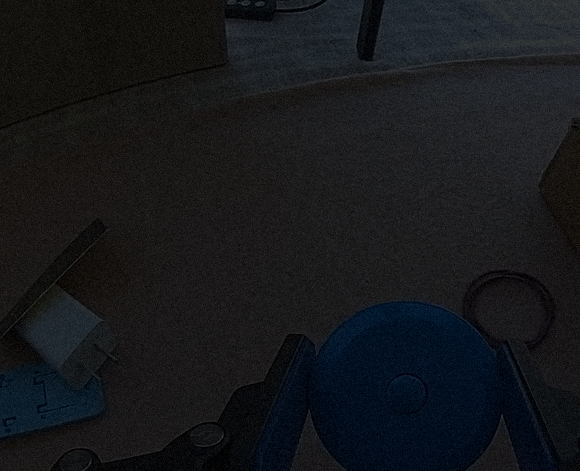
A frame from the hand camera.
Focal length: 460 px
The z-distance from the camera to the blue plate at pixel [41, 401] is 204 millimeters.
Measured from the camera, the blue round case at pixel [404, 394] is 100 millimeters away.
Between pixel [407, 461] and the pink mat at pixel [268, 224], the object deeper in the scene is the pink mat at pixel [268, 224].
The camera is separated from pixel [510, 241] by 250 millimeters.
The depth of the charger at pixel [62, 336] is 201 millimeters.
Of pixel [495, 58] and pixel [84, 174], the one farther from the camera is pixel [495, 58].
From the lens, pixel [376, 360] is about 104 millimeters away.
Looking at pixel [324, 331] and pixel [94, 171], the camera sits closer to pixel [324, 331].
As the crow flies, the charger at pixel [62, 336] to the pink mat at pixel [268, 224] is 130 millimeters.
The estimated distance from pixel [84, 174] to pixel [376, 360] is 256 millimeters.
